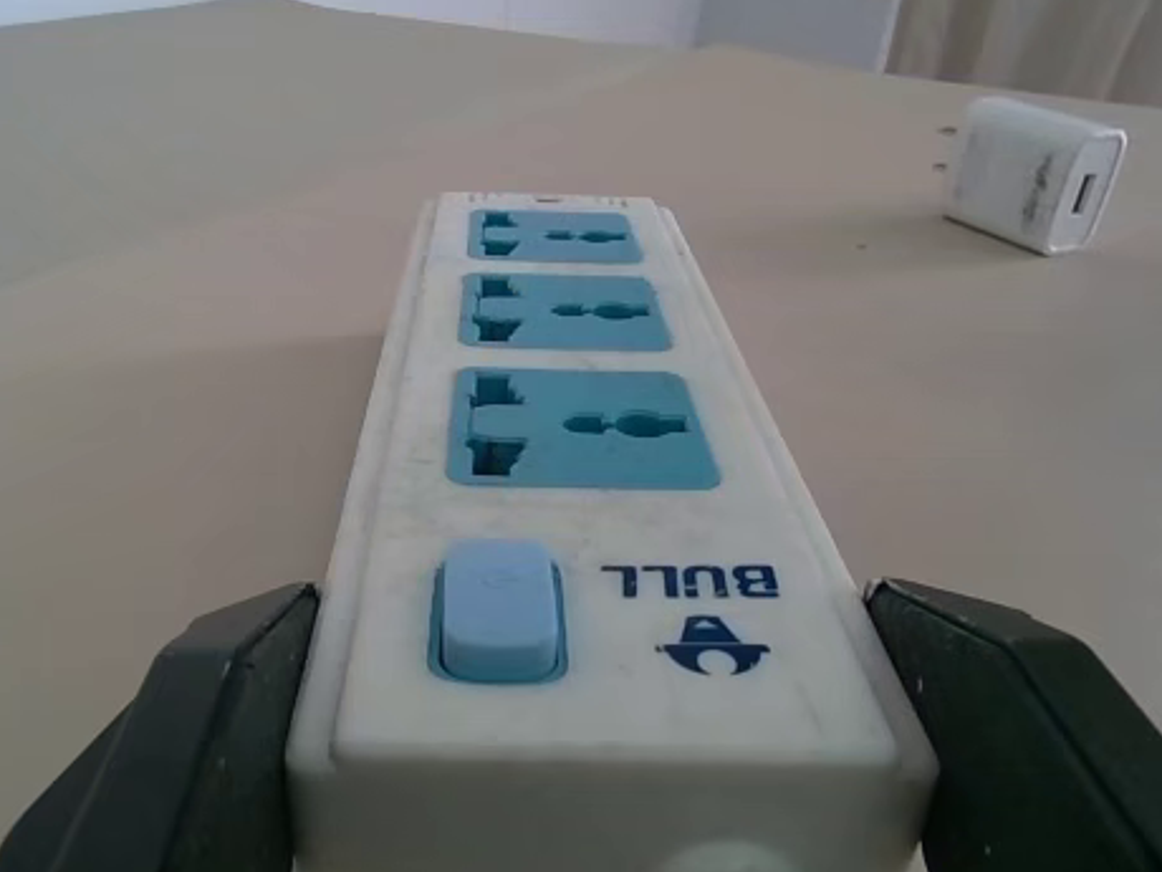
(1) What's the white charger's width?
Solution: 50 mm
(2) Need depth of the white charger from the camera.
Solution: 308 mm
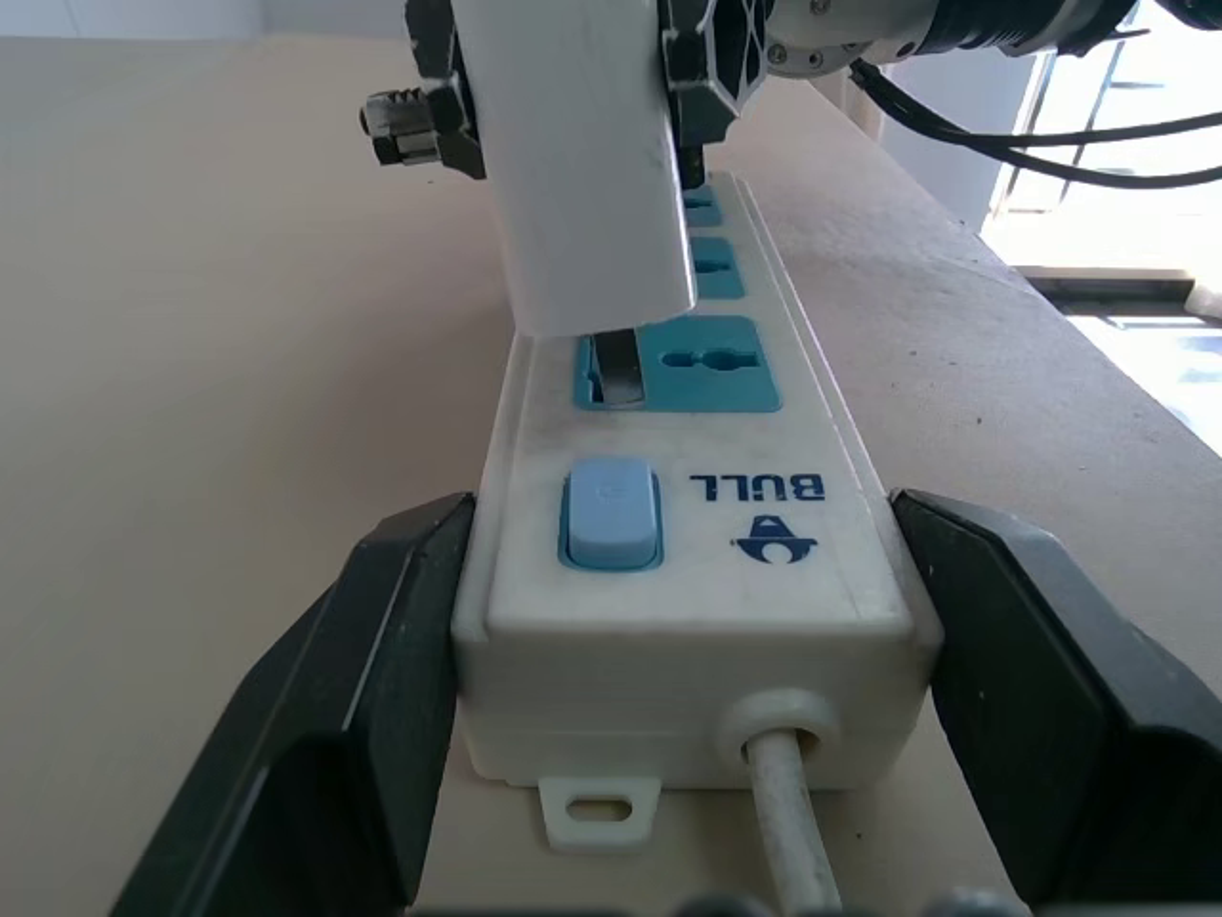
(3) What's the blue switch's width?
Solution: 12 mm
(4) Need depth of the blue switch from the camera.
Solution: 93 mm
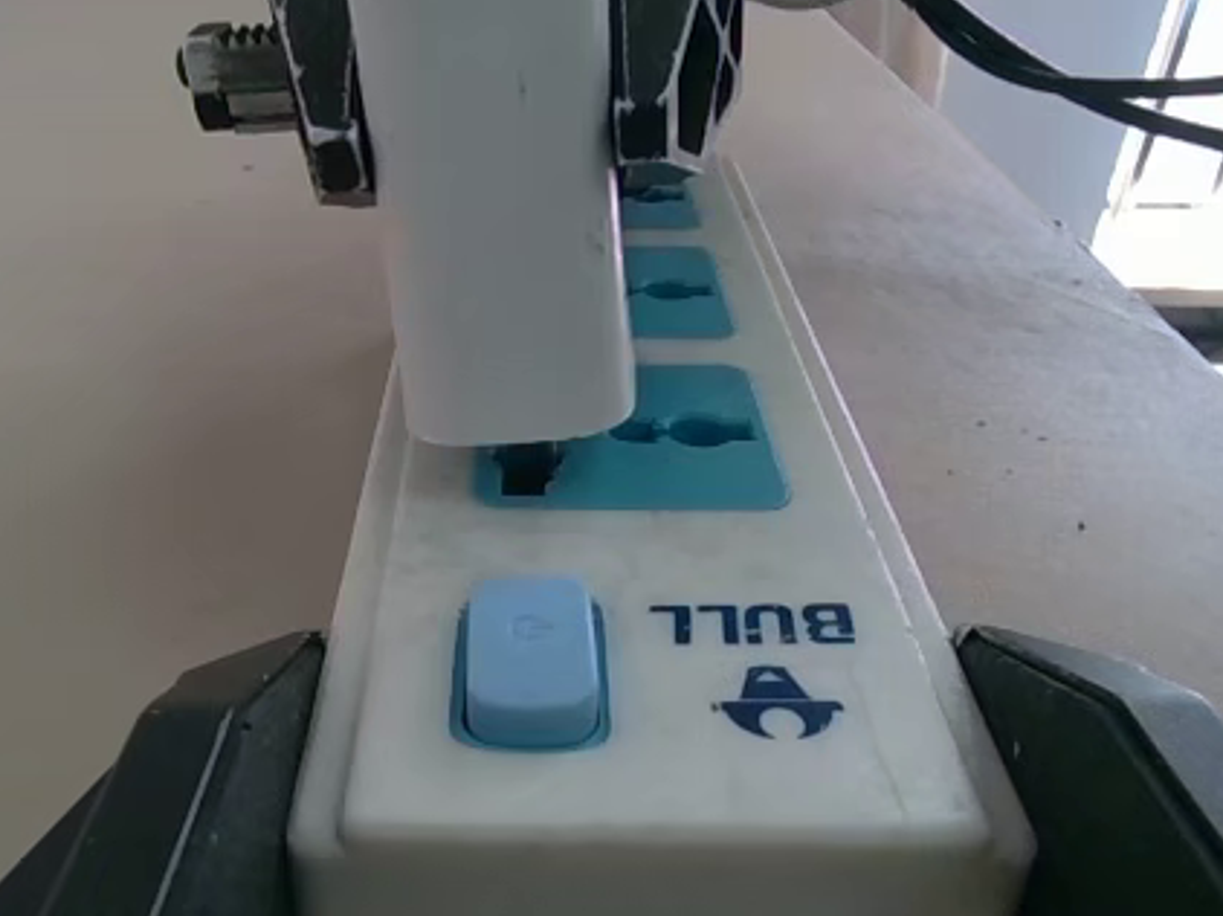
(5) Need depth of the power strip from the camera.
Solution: 92 mm
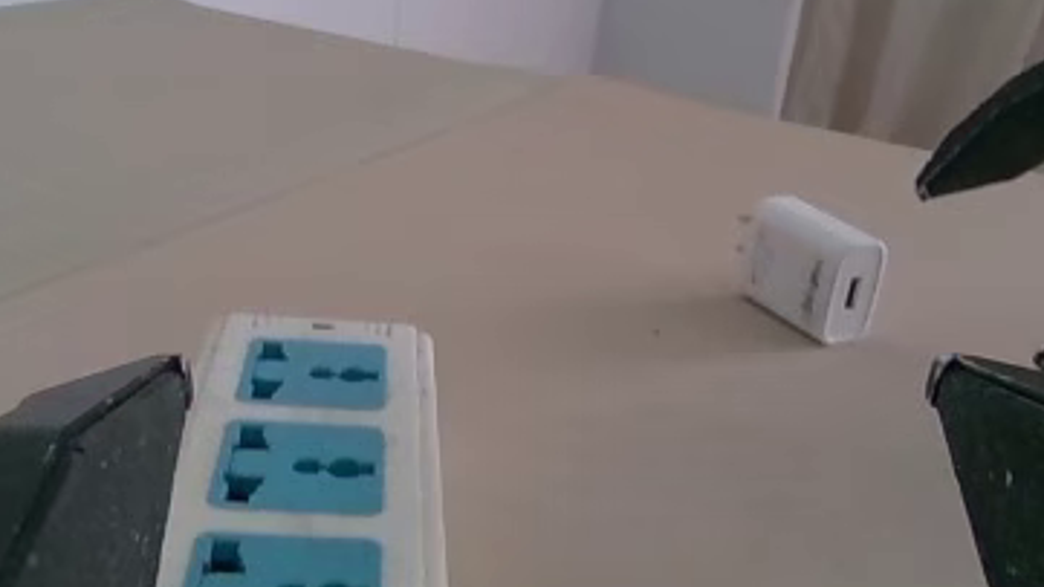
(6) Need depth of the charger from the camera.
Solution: 384 mm
